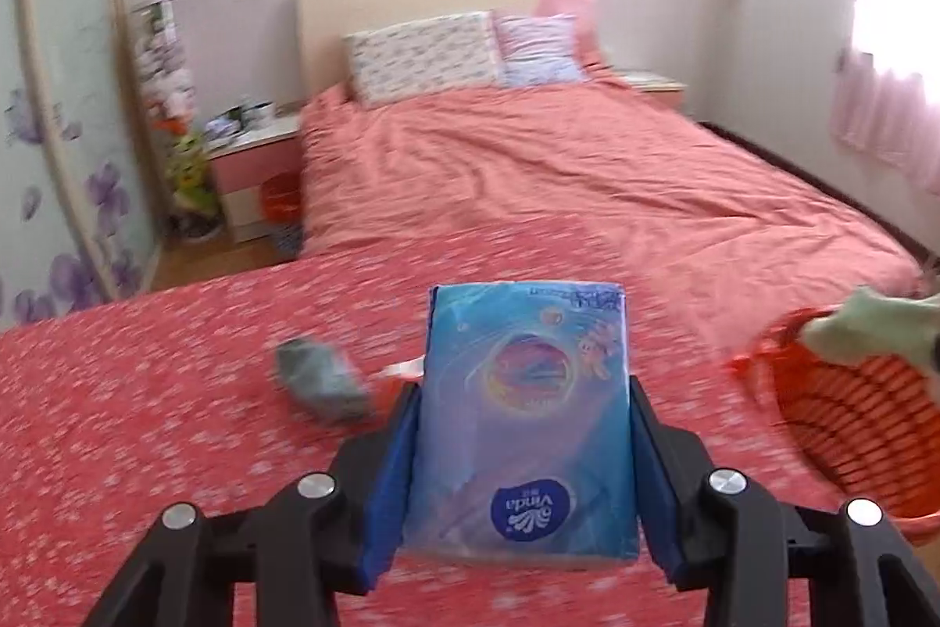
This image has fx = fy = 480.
> Looking at the picture, what's the actual width of the blue tissue pack?
Maybe 1.8 inches.
> Along the viewing direction, how far away is the blue tissue pack?
That's 3.8 inches.
